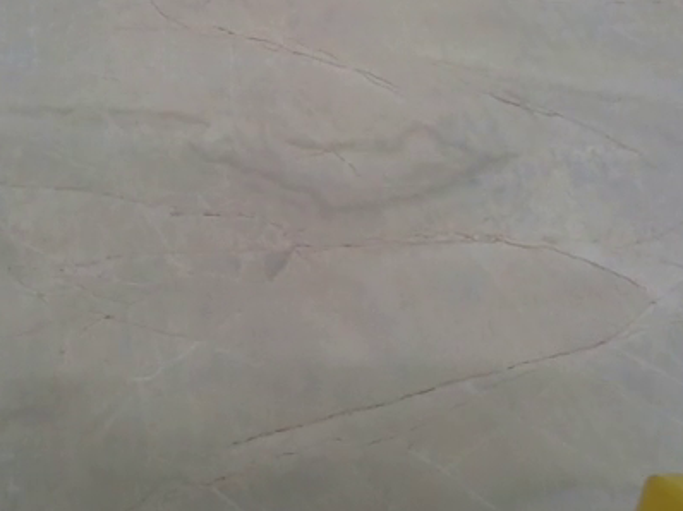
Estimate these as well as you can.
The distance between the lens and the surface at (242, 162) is 21 cm.
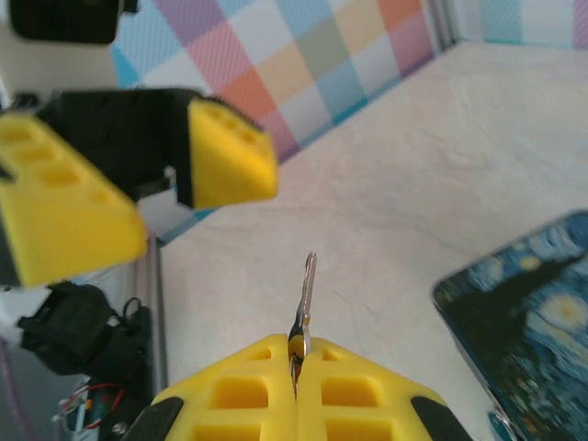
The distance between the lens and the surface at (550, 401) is 19 cm.
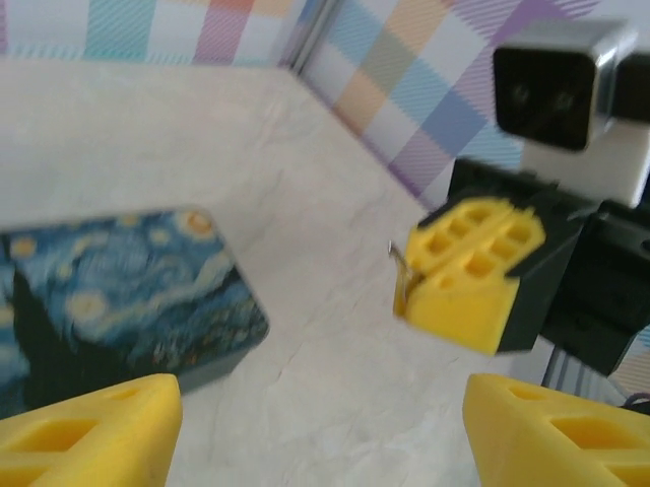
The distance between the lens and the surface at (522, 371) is 55 cm.
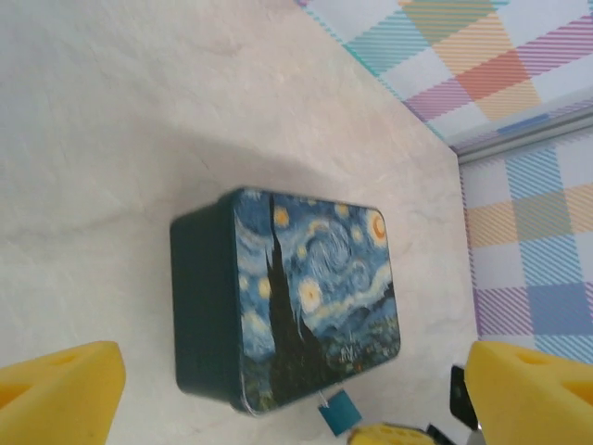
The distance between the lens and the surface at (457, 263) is 65 cm.
